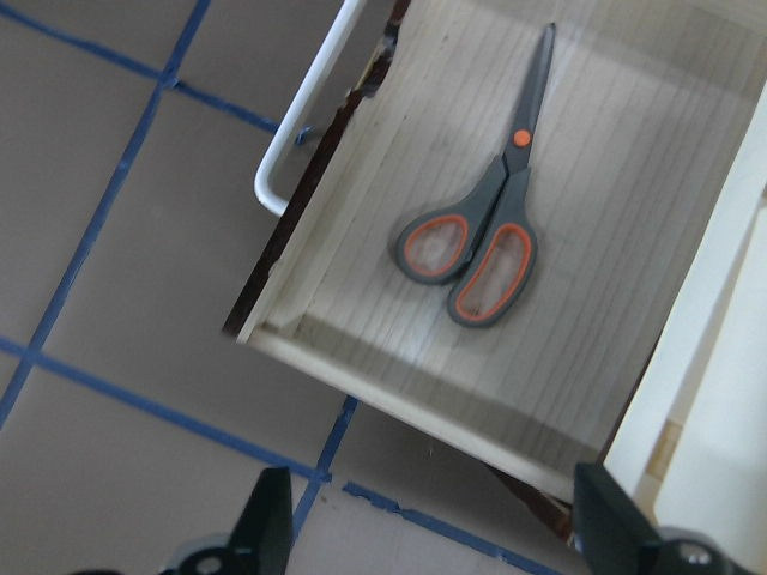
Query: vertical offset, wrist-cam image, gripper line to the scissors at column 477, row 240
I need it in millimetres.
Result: up: 68
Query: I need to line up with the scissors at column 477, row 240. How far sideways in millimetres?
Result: right: 44
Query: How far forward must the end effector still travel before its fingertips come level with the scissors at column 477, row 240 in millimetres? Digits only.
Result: 195
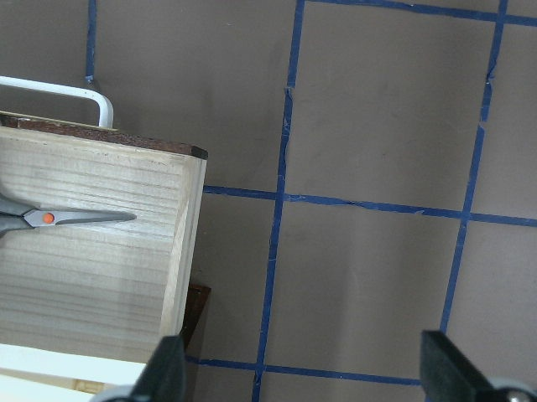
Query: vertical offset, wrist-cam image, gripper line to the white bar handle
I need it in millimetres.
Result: up: 141
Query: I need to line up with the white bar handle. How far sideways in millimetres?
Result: left: 211
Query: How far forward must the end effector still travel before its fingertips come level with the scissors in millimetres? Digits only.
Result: 214
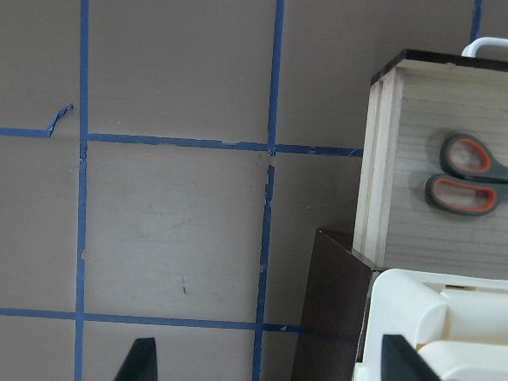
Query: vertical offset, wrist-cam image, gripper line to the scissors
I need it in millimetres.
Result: up: 51
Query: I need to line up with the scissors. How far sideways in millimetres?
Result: right: 224
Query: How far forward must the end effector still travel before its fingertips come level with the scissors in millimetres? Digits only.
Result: 241
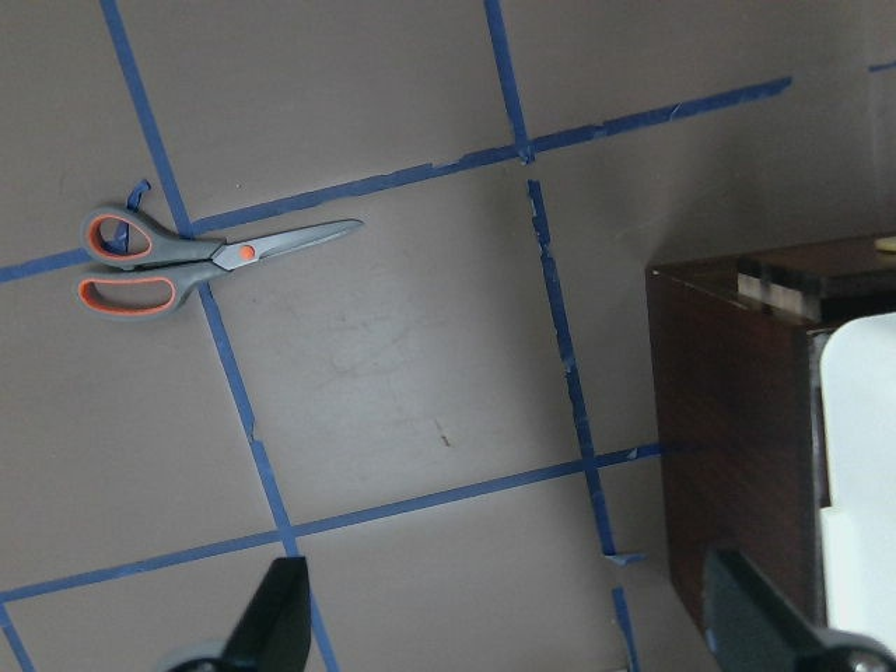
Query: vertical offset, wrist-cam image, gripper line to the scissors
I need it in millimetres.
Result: up: 76
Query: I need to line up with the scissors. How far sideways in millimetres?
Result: left: 214
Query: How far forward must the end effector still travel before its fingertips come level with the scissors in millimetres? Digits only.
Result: 301
